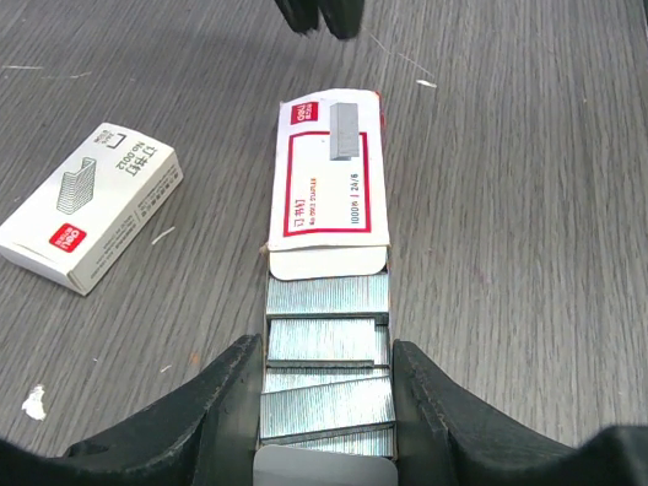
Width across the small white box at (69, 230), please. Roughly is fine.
33 mm
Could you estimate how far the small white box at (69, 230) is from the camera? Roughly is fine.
160 mm
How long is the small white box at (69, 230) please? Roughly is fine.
57 mm
